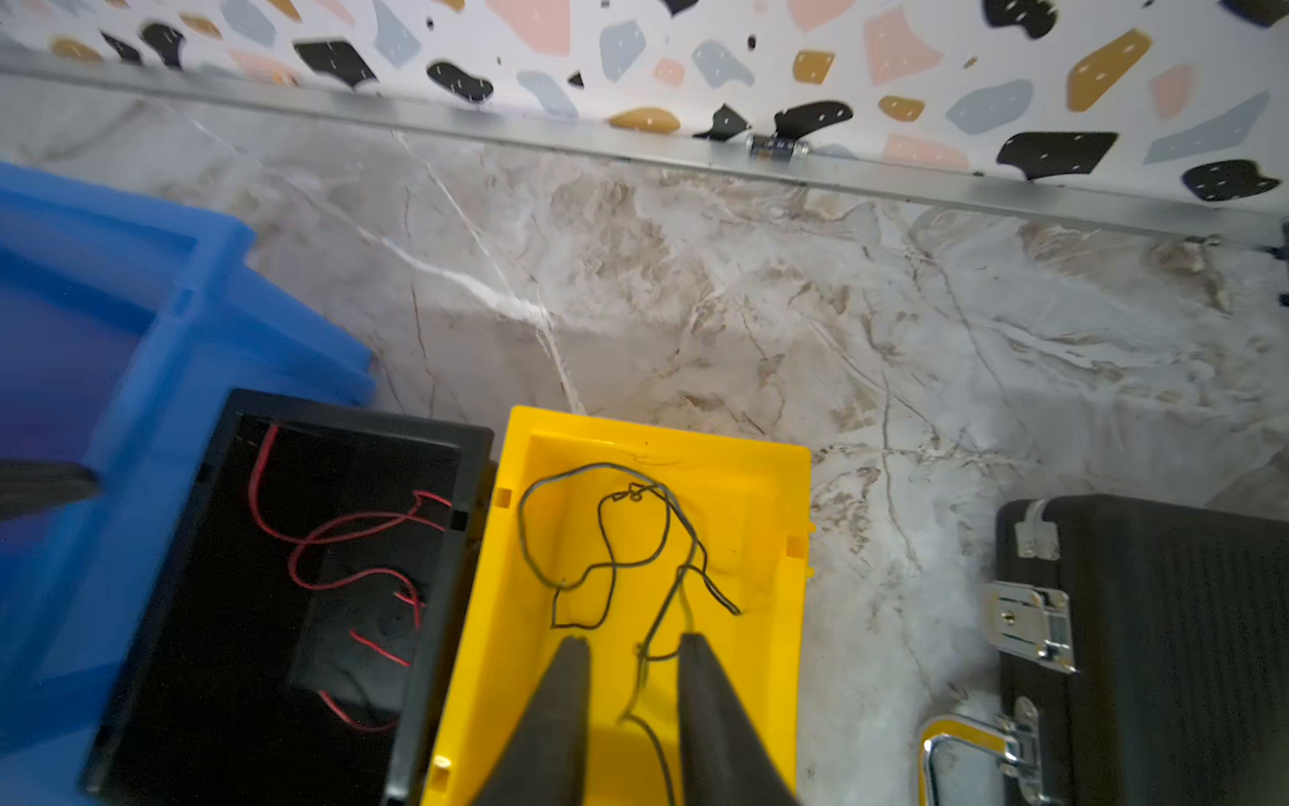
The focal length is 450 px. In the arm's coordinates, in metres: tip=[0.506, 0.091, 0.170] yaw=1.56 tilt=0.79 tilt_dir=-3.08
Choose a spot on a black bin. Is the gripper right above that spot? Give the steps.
Black bin: pixel (221, 729)
Where the gripper would land: (657, 602)
Error right in the image ≈ -0.193 m
Error up in the image ≈ -0.050 m
Image right, in the arm's axes = (cos(yaw), sin(yaw)) = (cos(1.56), sin(1.56)) = (0.011, 1.000)
Image up, in the arm's axes = (-sin(yaw), cos(yaw)) = (-1.000, 0.011)
Move = error right × image right + error up × image up = -0.193 × (0.011, 1.000) + (-0.050) × (-1.000, 0.011) = (0.048, -0.194) m
Target = tip + move = (0.506, 0.091) + (0.048, -0.194) = (0.554, -0.103) m
Length of the move = √(0.048² + (-0.194)²) = 0.200 m
Lined up (within 0.02 m)? 0.200 ≥ 0.02, so no
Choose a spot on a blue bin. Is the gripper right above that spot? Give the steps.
Blue bin: pixel (101, 331)
Where the gripper would land: (657, 602)
Error right in the image ≈ -0.311 m
Error up in the image ≈ 0.130 m
Image right, in the arm's axes = (cos(yaw), sin(yaw)) = (cos(1.56), sin(1.56)) = (0.011, 1.000)
Image up, in the arm's axes = (-sin(yaw), cos(yaw)) = (-1.000, 0.011)
Move = error right × image right + error up × image up = -0.311 × (0.011, 1.000) + 0.130 × (-1.000, 0.011) = (-0.133, -0.310) m
Target = tip + move = (0.506, 0.091) + (-0.133, -0.310) = (0.373, -0.219) m
Length of the move = √((-0.133)² + (-0.310)²) = 0.337 m
Lined up (within 0.02 m)? 0.337 ≥ 0.02, so no
